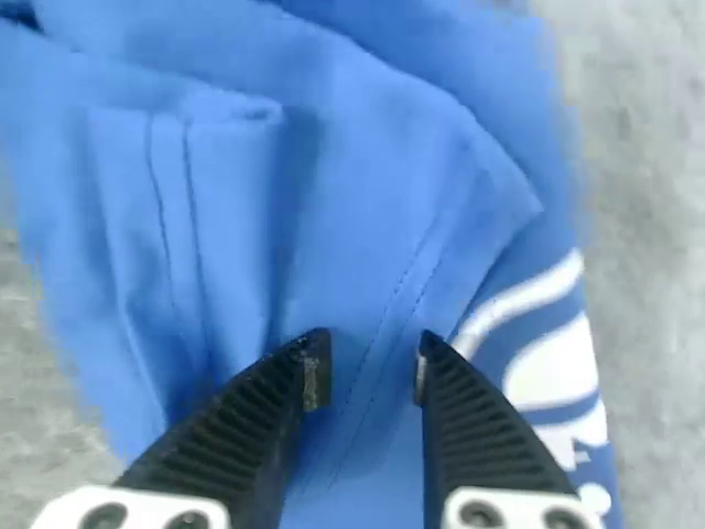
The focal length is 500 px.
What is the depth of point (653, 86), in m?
0.116
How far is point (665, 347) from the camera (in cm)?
14.0
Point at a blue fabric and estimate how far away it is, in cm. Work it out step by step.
Location: (364, 165)
Edge pixels: (39, 264), (582, 264)
Size in pixels = 582 - 39 = 543 px
True size: about 13.3 cm
Depth = focal length * true size / size in pixels = 500 * 13.3 / 543 = 12.2 cm
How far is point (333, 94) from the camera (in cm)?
11.4
